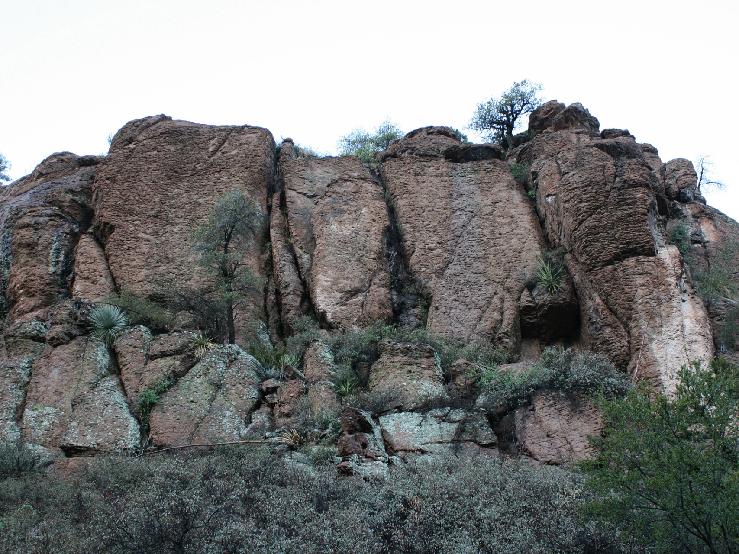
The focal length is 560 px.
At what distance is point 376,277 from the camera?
56.7ft

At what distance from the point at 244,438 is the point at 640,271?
10.5m

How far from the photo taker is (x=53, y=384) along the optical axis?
487 inches

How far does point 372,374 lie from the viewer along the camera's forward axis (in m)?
13.3

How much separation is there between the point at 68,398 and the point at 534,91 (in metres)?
22.7

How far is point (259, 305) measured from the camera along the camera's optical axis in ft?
55.5

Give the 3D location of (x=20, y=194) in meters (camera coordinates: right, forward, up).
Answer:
(-12.36, 19.61, 2.94)

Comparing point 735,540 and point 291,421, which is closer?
point 735,540

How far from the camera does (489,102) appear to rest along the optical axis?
26291 mm

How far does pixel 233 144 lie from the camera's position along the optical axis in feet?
69.3

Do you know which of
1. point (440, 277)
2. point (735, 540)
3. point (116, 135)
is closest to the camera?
point (735, 540)

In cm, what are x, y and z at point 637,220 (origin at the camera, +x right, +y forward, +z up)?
(712, 1512, 151)

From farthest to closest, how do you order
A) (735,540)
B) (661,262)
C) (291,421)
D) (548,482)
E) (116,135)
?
(116,135) > (661,262) > (291,421) > (548,482) > (735,540)

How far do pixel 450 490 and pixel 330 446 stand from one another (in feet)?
9.59

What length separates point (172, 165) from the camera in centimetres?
2034

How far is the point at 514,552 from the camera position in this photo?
7071 mm

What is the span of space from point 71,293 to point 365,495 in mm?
11977

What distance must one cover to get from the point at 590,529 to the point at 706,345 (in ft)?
23.7

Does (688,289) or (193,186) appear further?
(193,186)

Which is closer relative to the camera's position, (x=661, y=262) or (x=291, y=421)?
(x=291, y=421)

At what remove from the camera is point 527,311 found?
16092 millimetres

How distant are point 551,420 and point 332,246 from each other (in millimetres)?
8835

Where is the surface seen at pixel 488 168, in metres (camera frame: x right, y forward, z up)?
(4.41, 20.86, 4.01)
